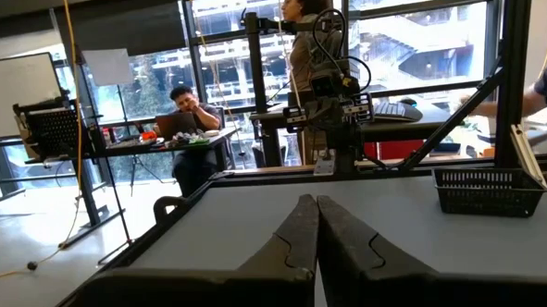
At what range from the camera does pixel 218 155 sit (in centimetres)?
244.1

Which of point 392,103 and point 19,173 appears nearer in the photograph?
point 392,103

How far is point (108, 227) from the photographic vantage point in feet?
9.09

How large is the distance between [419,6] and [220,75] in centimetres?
219.5

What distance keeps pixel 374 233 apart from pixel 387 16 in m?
3.56

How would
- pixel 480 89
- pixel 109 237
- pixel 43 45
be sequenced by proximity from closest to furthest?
pixel 480 89, pixel 109 237, pixel 43 45

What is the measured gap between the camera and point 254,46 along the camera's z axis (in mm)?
1195

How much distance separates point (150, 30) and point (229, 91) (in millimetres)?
1032

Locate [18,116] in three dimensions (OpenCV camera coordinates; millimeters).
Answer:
(-1784, -262, 2114)

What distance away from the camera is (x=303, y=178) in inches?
30.25

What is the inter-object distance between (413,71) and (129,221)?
3.21 m

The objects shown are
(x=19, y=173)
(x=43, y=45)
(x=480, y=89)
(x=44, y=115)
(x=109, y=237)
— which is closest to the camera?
(x=480, y=89)

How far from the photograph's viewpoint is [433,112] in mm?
1217

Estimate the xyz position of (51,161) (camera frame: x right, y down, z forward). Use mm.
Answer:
(-1595, 57, 2157)

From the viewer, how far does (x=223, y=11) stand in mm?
3183

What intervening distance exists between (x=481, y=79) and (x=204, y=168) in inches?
118.76

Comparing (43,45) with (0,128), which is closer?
(0,128)

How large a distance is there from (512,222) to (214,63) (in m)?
3.23

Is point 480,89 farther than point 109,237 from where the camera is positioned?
No

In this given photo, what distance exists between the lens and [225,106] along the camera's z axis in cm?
342.2

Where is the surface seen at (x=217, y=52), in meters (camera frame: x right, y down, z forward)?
(-0.605, -1.103, 3.292)

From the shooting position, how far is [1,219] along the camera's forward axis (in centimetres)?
331.6

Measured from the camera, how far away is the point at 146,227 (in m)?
2.53
